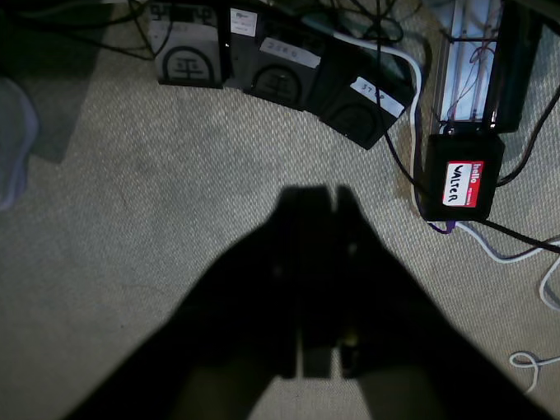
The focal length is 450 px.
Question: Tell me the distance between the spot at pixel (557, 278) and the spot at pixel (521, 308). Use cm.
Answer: 6.8 cm

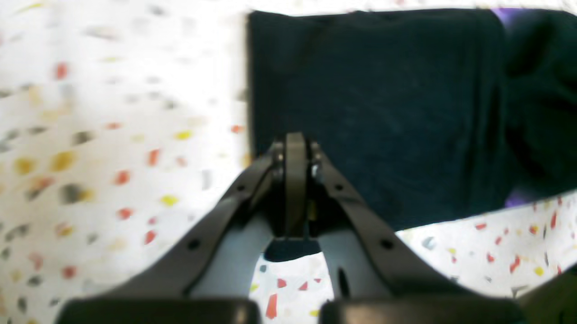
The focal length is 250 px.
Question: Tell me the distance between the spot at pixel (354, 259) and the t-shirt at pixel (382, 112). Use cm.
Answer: 15.8 cm

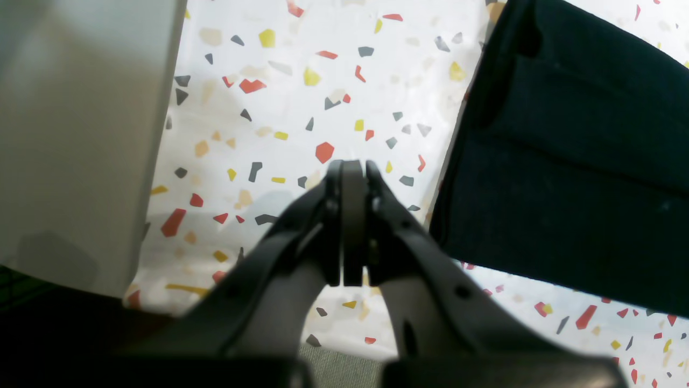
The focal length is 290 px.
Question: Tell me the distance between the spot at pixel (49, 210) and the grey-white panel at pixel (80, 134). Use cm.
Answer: 5.8 cm

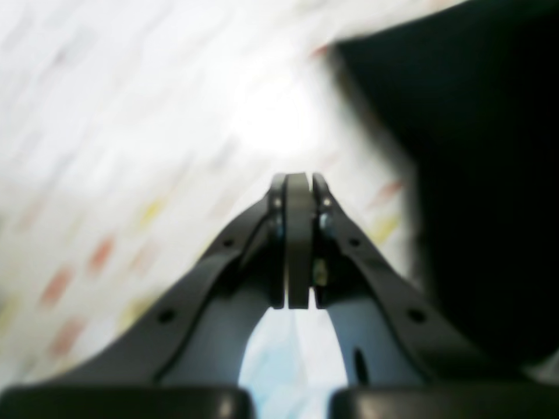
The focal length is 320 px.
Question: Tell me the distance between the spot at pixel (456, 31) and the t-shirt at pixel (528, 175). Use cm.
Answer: 8.7 cm

